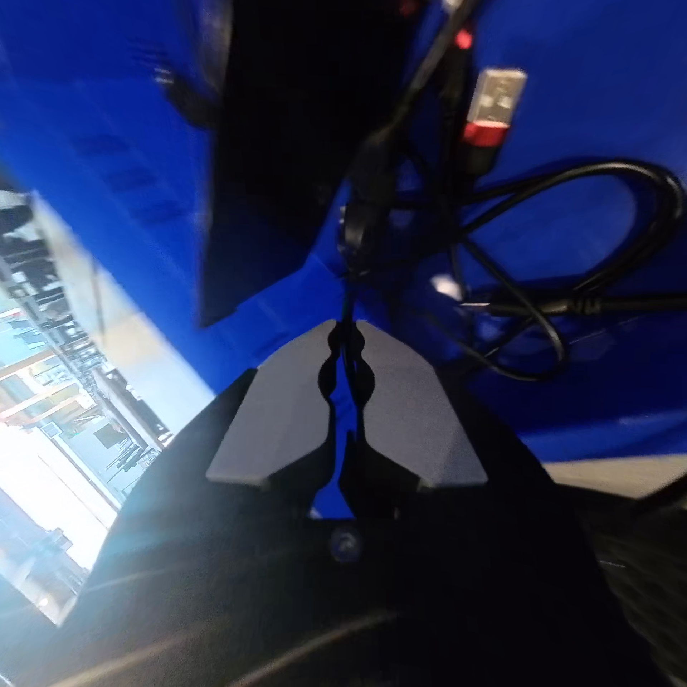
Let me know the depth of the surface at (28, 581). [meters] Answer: 3.633m
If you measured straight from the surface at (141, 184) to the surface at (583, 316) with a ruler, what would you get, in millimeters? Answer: 218mm
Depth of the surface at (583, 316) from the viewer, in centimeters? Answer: 11.5cm
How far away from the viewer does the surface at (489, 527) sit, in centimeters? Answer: 5.5cm
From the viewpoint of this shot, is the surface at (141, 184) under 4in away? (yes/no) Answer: no
